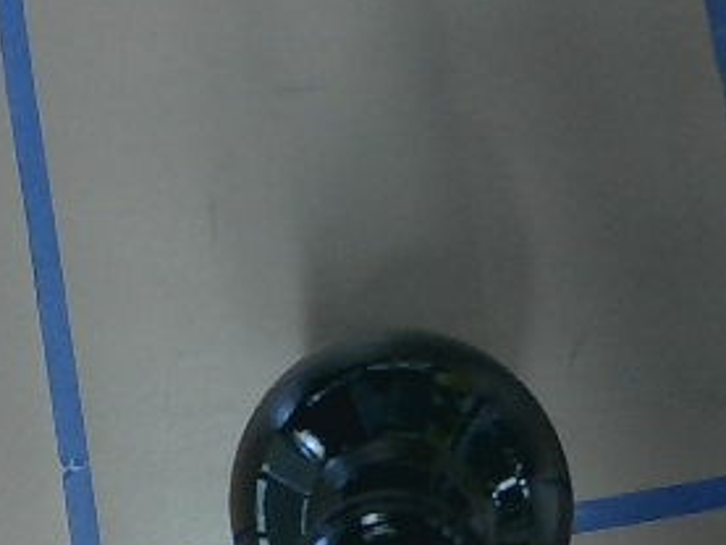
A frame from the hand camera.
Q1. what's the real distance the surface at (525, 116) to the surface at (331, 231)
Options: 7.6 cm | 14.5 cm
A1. 7.6 cm

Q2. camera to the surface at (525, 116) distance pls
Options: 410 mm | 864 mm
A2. 410 mm

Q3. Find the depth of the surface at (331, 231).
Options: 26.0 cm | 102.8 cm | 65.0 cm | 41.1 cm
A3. 41.1 cm

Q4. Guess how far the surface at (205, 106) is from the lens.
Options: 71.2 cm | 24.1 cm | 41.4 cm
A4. 41.4 cm

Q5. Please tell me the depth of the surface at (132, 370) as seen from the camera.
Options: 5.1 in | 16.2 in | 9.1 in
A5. 16.2 in

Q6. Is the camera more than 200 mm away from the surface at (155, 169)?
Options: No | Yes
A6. Yes

